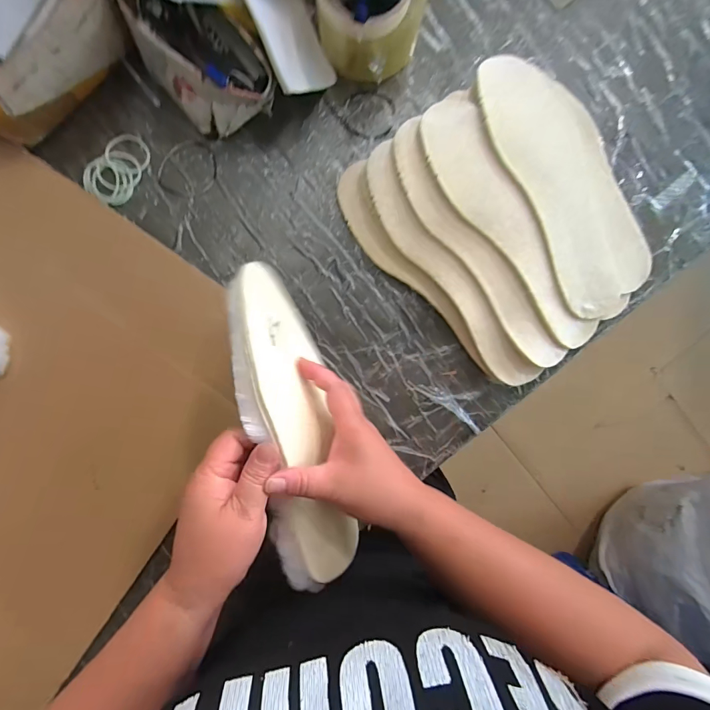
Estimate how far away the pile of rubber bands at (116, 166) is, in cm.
41.3
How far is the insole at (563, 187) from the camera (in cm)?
39.4
